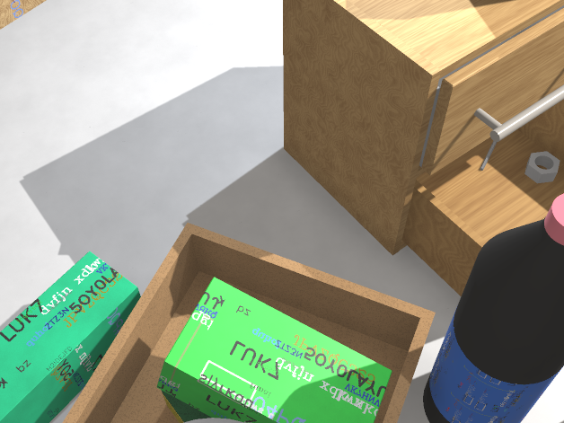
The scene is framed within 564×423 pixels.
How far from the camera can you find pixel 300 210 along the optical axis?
818mm

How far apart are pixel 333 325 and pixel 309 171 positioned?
0.21m

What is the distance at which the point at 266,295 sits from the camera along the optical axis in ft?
2.45

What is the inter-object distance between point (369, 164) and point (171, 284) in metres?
0.23

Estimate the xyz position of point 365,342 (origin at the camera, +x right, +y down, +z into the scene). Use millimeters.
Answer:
(85, 133, 715)

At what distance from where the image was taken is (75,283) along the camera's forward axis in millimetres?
677

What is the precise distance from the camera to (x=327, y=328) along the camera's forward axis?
2.378ft

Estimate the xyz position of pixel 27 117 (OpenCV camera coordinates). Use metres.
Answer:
(-0.336, -0.125, 0.913)

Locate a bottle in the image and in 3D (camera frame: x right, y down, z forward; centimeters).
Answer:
(517, 322), at (15.5, 7.3, 46.9)

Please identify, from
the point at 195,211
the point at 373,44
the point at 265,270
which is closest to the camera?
the point at 373,44

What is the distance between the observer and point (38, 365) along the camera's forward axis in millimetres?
626

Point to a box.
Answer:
[271, 372]

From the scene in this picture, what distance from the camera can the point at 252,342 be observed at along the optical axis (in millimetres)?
599

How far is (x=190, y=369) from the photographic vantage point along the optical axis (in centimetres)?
57.1

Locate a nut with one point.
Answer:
[544, 162]

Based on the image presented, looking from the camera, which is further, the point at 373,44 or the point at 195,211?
the point at 195,211

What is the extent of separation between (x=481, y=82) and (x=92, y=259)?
40.2 cm

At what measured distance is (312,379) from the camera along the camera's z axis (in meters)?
0.59

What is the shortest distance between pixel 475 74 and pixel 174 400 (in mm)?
388
